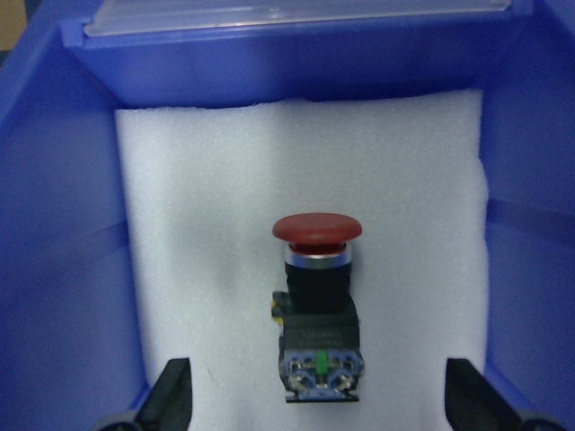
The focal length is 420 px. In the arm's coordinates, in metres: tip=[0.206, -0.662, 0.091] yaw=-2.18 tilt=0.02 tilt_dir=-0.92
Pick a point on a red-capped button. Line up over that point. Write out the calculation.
Red-capped button: pixel (317, 301)
Where the gripper would land: (319, 348)
Offset right in the image ≈ 0.000 m
Offset up in the image ≈ 0.019 m
Image right, in the arm's axes = (cos(yaw), sin(yaw)) = (cos(-2.18), sin(-2.18)) = (-0.572, -0.820)
Image up, in the arm's axes = (-sin(yaw), cos(yaw)) = (0.820, -0.572)
Move = offset right × image right + offset up × image up = 0.000 × (-0.572, -0.820) + 0.019 × (0.820, -0.572) = (0.016, -0.011) m
Goal = tip + move = (0.206, -0.662) + (0.016, -0.011) = (0.222, -0.673) m
Distance to move = √(0.016² + (-0.011)²) = 0.019 m
Already lined up (within 0.02 m)? 0.019 < 0.02, so yes
